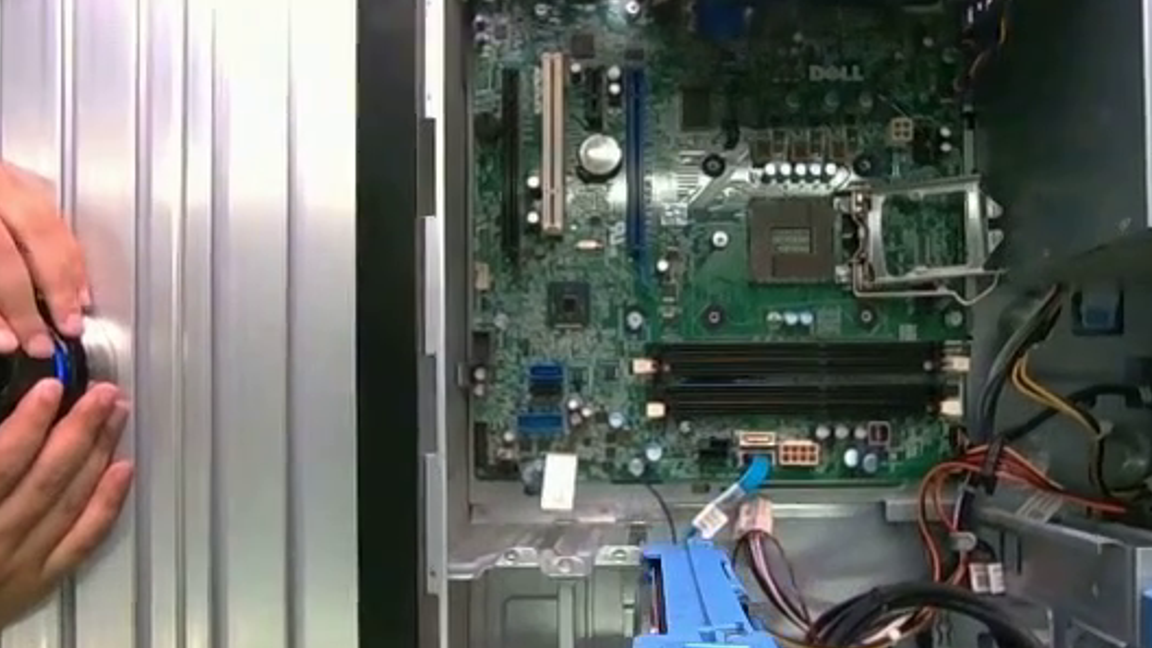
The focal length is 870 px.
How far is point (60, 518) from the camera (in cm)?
41.9
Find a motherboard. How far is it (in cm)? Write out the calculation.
Pixel: (727, 238)
Opposite edges: (474, 235), (985, 245)
Size in pixels = sqrt((985 - 474)**2 + (245 - 235)**2) = 511 px
Real size ~ 24.7 cm
Distance from the camera = focal length * real size / size in pixels = 870 * 24.7 / 511 = 42.1 cm
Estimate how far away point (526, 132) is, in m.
0.43
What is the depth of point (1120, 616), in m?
0.29
